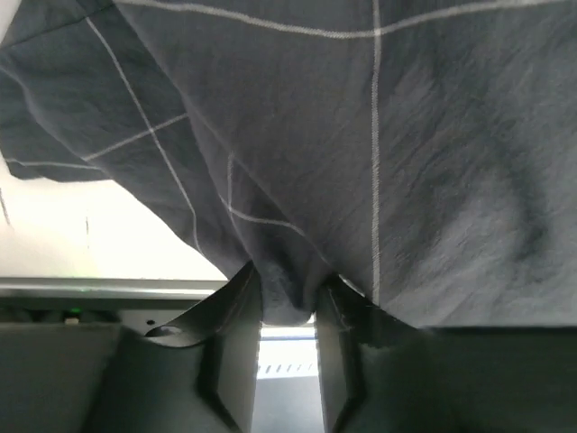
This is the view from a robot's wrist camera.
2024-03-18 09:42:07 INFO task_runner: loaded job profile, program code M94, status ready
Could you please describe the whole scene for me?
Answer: A dark gripper at the bottom of the view is pinching a piece of dark grey cloth patterned with thin, pale lines. The cloth fans out in folds across most of the picture, with a bright white surface showing behind it on the left. A greyish horizontal edge runs below that surface, with a darker area beneath it.
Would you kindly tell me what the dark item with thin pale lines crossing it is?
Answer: It is a piece of dark grey fabric with a pattern of thin, light lines.
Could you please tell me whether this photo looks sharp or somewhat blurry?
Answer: The photo looks somewhat blurry, with soft edges and little fine detail.
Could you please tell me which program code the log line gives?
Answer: The program code is M94.
Depth-wise, which is further back, the spot near (406, 135) or the point at (70, 293)?
Answer: the point at (70, 293)
